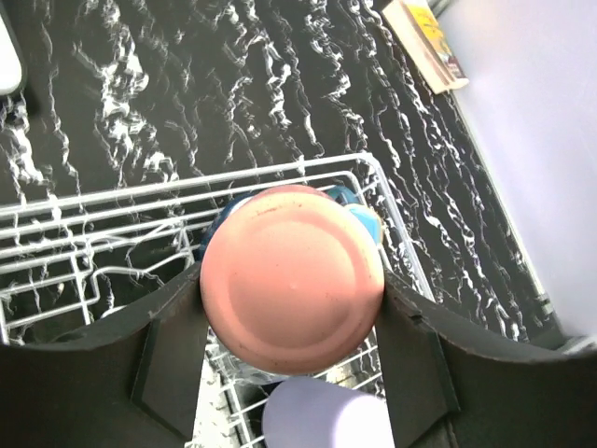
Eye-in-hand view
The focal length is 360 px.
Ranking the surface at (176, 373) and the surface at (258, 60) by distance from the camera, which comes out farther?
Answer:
In terms of distance to the camera, between the surface at (176, 373) and the surface at (258, 60) the larger belongs to the surface at (258, 60).
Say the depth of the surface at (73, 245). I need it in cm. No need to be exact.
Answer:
Judging by eye, the surface at (73, 245) is 37 cm from the camera.
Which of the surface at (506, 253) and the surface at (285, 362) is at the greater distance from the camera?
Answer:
Between the surface at (506, 253) and the surface at (285, 362), the object deeper in the scene is the surface at (506, 253).
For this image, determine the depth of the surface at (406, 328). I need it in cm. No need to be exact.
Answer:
From the viewpoint of this photo, the surface at (406, 328) is 11 cm away.
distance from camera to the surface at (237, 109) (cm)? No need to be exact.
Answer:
Measured from the camera, the surface at (237, 109) is 50 cm away.
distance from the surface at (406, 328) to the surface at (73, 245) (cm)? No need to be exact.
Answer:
The surface at (406, 328) and the surface at (73, 245) are 37 cm apart.
